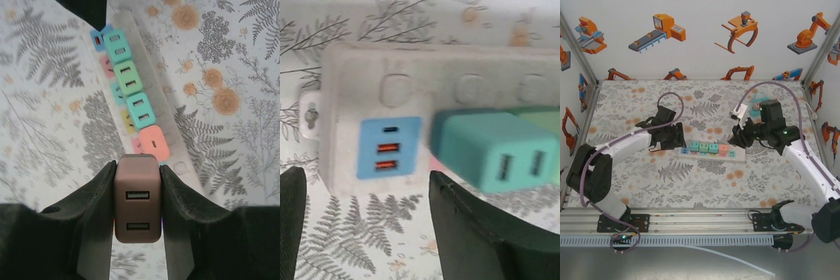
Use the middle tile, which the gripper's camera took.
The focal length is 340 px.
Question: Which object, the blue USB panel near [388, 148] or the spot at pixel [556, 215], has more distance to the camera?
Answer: Probably the spot at pixel [556, 215].

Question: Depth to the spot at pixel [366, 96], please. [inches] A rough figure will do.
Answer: Depth: 6 inches.

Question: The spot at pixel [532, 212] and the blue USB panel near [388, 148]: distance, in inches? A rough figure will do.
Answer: About 7 inches apart.

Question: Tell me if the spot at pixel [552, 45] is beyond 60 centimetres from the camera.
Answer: No.

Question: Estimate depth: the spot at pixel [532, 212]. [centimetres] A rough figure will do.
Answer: It's about 31 centimetres away.

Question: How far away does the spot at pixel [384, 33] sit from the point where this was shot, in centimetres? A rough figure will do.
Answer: 18 centimetres, roughly.

